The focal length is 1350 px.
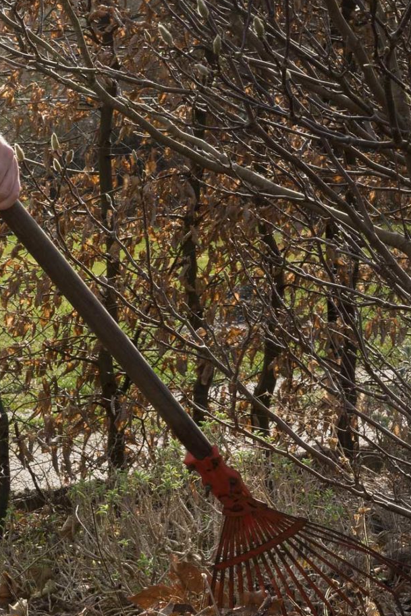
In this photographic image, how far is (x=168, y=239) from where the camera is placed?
4.92 m

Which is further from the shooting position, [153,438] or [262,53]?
[153,438]

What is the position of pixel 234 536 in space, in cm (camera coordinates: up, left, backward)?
(-45, -6, -272)

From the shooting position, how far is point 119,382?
190 inches

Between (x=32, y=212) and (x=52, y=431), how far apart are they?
2.53 feet

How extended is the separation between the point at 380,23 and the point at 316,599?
72.7 inches

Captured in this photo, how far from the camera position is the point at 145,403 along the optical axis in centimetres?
478

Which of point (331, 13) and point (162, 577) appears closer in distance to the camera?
point (331, 13)

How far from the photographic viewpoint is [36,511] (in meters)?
4.83

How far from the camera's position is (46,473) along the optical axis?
4933 mm

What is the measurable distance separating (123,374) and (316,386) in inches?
27.0

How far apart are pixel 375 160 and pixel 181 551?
1628mm

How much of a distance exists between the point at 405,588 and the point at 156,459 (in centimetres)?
152

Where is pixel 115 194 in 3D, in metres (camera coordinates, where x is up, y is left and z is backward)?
(0.41, 0.33, -4.82)

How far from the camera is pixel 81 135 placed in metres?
5.08

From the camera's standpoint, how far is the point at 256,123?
1903 mm

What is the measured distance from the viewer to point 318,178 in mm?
2174

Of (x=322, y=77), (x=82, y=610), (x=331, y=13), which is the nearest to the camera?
(x=331, y=13)

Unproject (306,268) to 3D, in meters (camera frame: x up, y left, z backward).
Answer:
(0.13, -0.33, -4.41)

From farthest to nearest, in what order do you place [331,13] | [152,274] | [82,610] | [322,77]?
[152,274] → [82,610] → [322,77] → [331,13]

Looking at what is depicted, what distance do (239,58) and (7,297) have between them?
9.18 feet

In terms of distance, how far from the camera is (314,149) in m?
3.41
